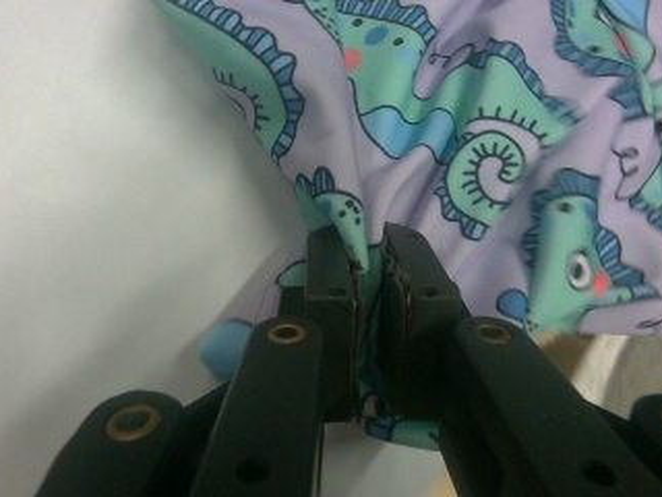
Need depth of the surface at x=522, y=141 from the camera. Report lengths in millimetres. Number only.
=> 137
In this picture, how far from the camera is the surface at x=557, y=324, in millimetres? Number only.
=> 139
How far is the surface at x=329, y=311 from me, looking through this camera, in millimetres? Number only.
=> 81
